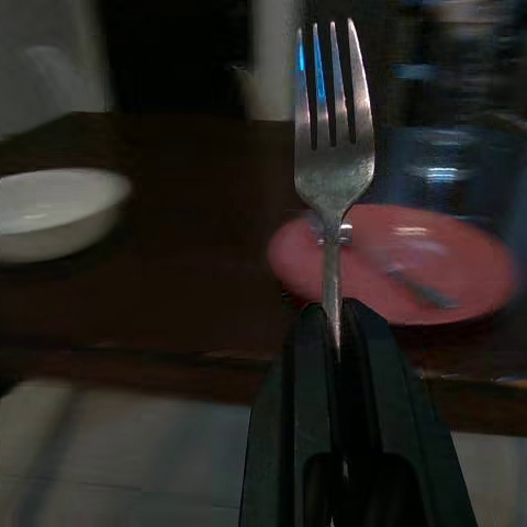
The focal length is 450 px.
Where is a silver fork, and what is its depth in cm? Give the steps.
Position in the image: (332, 172)
Edge pixels: (296, 188), (366, 189)
Span in the image = sqrt((366 - 296)**2 + (189 - 188)**2) = 70 px
Actual span ~ 1.9 cm
Depth = focal length * actual span / span in the image = 450 * 1.9 / 70 = 12.2 cm
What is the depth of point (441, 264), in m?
0.363
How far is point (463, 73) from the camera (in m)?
0.524
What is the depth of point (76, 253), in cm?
40.8
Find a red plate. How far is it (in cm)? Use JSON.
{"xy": [439, 251], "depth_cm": 37.6}
